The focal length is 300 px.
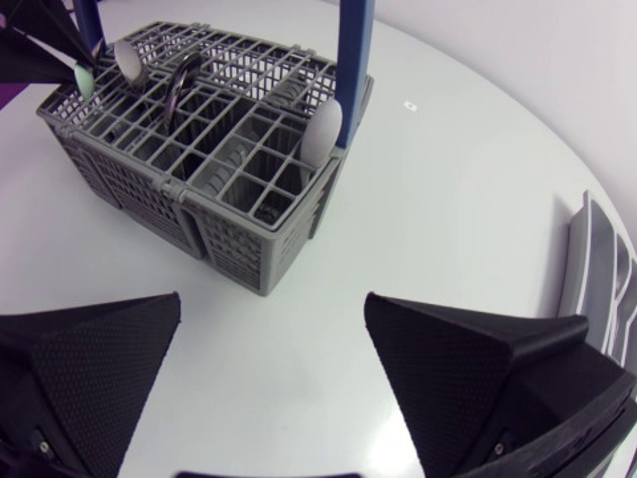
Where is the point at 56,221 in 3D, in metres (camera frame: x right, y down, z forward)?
(-0.263, -0.015, 0.221)

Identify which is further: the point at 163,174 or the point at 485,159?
the point at 485,159

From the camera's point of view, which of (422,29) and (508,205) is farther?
(422,29)

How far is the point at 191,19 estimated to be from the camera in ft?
1.385

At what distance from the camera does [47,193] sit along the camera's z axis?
0.230m

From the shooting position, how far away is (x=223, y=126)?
15.9 centimetres

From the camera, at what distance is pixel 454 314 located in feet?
0.244

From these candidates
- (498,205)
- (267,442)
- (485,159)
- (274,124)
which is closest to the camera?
(274,124)

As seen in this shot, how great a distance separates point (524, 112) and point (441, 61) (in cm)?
20.0

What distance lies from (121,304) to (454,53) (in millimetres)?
678

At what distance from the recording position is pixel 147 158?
14.3 cm

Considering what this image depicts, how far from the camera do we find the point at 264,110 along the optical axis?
0.520 feet

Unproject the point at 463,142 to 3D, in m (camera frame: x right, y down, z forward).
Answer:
(0.202, -0.126, 0.364)

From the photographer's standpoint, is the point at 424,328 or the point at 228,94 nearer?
the point at 424,328

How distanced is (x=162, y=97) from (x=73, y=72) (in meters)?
0.068

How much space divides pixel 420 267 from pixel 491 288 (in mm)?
90

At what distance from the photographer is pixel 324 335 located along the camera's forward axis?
0.752 ft

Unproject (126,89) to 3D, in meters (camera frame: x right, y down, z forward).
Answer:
(-0.124, -0.099, 0.152)

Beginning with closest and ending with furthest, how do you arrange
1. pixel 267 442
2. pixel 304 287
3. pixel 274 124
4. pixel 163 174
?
pixel 163 174 → pixel 274 124 → pixel 267 442 → pixel 304 287

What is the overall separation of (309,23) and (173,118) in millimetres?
468

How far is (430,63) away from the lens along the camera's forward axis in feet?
1.495

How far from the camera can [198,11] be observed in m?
0.441

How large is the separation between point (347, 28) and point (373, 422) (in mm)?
252
